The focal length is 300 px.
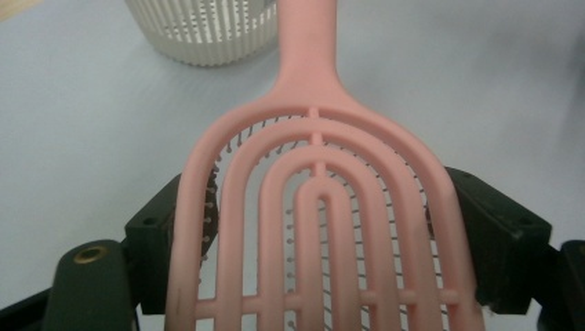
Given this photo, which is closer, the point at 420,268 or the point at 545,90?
the point at 420,268

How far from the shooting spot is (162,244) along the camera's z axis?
6.4cm

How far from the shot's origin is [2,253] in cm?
19.2

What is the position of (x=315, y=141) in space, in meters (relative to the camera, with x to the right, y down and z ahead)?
(0.006, -0.006, 0.078)

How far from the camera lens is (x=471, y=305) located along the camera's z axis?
0.068 metres

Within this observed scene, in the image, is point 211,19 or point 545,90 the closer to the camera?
point 211,19

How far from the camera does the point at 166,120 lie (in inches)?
9.44

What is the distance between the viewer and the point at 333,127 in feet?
0.262

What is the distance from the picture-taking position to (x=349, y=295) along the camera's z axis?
63mm

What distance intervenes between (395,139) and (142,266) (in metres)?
0.070

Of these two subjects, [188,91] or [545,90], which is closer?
[188,91]

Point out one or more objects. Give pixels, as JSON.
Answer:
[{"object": "pink brush", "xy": [324, 228]}]

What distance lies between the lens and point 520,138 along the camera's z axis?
26.0 centimetres

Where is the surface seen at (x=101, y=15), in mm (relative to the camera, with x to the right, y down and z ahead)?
(-181, -141, 280)

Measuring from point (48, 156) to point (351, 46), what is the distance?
0.883ft

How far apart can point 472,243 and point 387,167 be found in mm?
27

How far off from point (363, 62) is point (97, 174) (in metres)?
0.242

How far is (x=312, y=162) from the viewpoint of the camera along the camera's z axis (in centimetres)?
7.4
